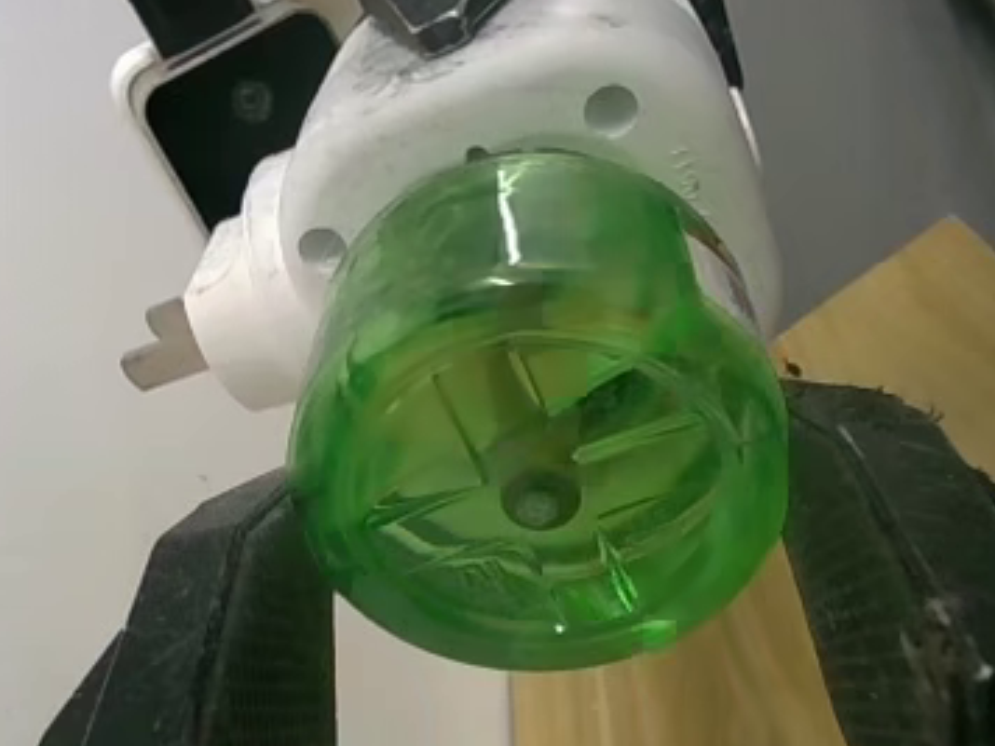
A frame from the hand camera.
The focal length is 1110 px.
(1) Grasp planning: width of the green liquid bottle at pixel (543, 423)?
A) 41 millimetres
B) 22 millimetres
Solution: A
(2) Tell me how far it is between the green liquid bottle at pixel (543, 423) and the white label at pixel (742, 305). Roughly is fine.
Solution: 21 millimetres
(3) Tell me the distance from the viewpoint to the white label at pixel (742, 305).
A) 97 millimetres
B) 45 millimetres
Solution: A
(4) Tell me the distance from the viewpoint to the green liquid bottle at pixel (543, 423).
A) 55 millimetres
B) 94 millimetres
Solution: B
